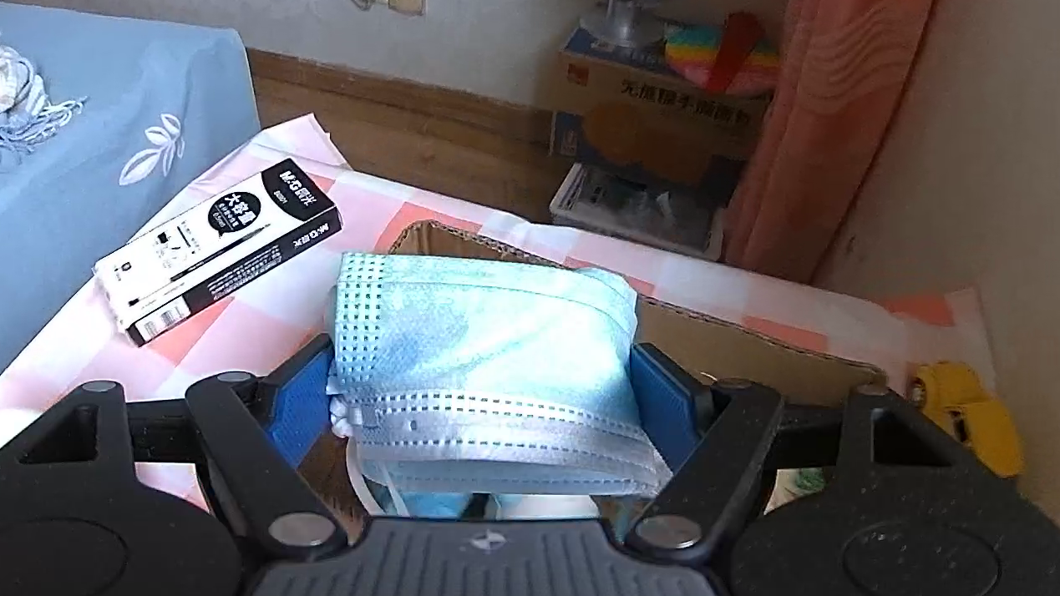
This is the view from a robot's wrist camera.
If the blue face mask is ranked as more distant from the camera than the yellow toy car, is that ranking wrong or correct?

wrong

Suppose the blue face mask was accidentally set down in the yellow toy car's spot. To return it, should it go left or right in this view?

left

To make the blue face mask bump the yellow toy car by a sideways shove, should the shove go rightward or leftward, as the camera sees it?

rightward

